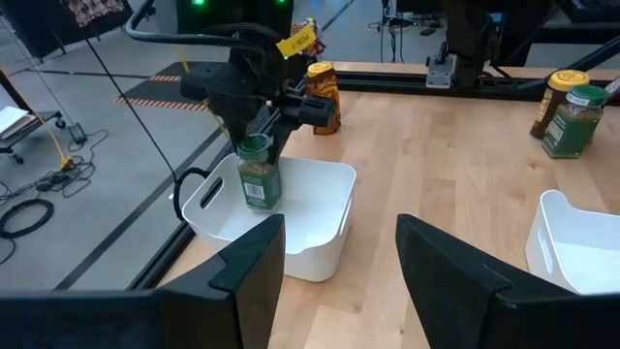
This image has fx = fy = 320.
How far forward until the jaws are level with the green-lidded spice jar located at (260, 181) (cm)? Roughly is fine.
30 centimetres

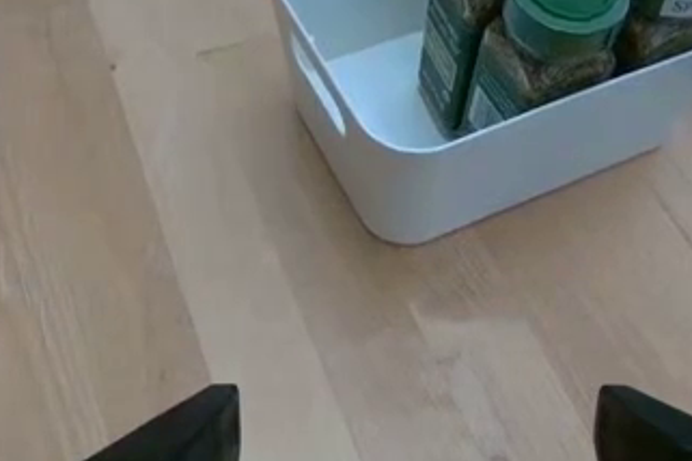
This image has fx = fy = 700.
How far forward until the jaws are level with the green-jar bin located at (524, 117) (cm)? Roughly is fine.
18 centimetres

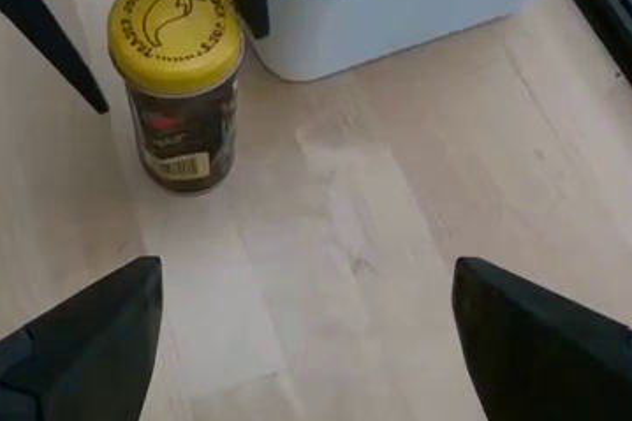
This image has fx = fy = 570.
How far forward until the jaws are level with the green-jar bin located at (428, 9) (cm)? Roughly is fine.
21 centimetres

